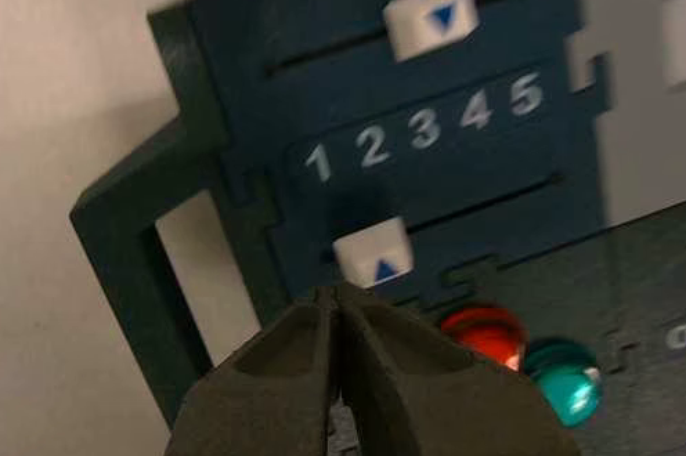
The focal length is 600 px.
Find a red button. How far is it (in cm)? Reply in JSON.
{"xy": [481, 328], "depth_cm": 18.1}
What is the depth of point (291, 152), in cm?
15.8
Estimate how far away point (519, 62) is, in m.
0.160
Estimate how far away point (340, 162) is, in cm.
16.1
